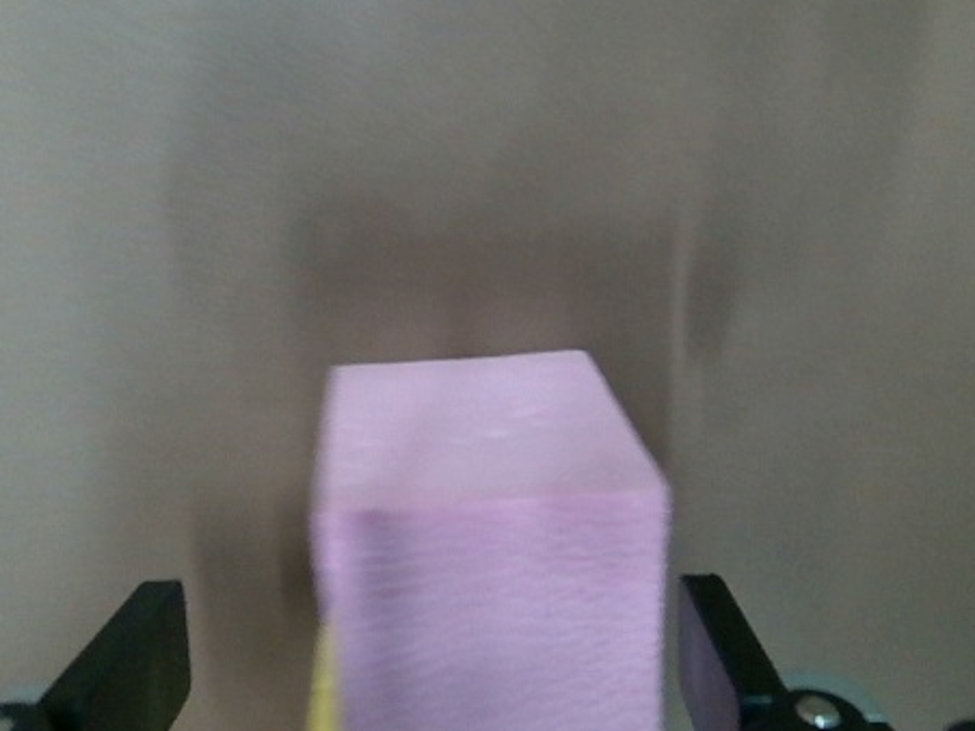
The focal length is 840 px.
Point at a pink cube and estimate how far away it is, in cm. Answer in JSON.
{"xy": [491, 504], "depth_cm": 13.7}
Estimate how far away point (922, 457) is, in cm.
21.8
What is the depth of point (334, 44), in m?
0.17
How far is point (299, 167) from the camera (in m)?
0.18
